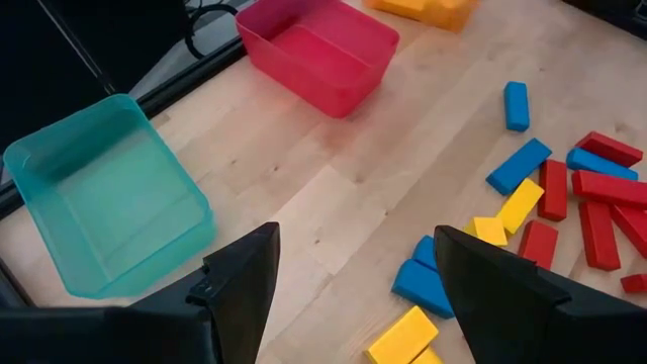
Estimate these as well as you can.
[request] Do you think the surface at (570, 88) or the surface at (578, 234) is closer to the camera?
A: the surface at (578, 234)
B: the surface at (570, 88)
[reply] A
[request] Is the surface at (97, 275) less than 14 cm from the camera?
A: No
B: Yes
[reply] A
[request] Estimate how far from the lens the surface at (626, 51) is.
A: 10 cm
B: 52 cm
C: 17 cm
D: 30 cm
[reply] B
[request] Let me know the depth of the surface at (400, 301).
A: 20 cm
B: 32 cm
[reply] B
[request] Which is nearest the camera out of the surface at (351, 65) and the surface at (100, 130)?
A: the surface at (100, 130)
B: the surface at (351, 65)
[reply] A
[request] Compute the norm of the vector from the surface at (570, 88) to the surface at (626, 51).
A: 25 cm
B: 41 cm
C: 15 cm
[reply] C
